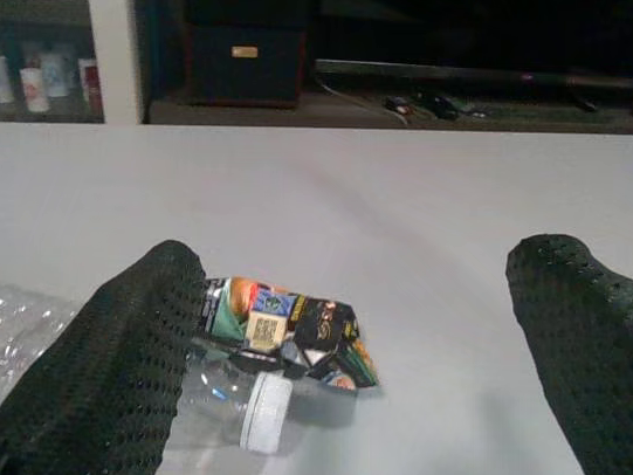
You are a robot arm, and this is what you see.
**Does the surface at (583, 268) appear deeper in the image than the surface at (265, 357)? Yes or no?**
no

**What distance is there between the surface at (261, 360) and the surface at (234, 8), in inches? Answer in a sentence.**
In the real scene, the surface at (261, 360) and the surface at (234, 8) are separated by 30.3 in, point to point.

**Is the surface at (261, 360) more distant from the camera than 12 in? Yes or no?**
no

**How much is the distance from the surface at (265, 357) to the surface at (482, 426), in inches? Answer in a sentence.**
The straight-line distance between the surface at (265, 357) and the surface at (482, 426) is 4.1 in.

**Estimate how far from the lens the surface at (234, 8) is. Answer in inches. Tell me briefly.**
The depth of the surface at (234, 8) is 32.3 in.

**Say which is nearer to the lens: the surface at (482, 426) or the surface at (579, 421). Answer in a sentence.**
Looking at the surface at (482, 426) and the surface at (579, 421), what sits nearer the lens is the surface at (579, 421).

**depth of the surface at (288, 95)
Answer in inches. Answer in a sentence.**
The surface at (288, 95) has a depth from the camera of 35.5 in.

